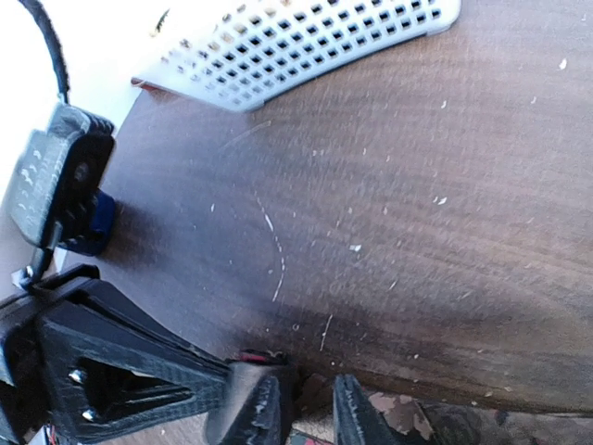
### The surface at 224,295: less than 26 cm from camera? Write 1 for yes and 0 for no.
1

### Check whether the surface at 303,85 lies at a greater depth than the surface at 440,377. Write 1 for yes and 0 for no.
1

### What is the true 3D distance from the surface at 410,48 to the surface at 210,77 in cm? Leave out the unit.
13.6

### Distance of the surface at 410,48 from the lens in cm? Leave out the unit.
18.1

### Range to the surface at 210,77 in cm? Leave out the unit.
19.2

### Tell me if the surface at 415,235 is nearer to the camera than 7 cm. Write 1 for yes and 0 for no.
0

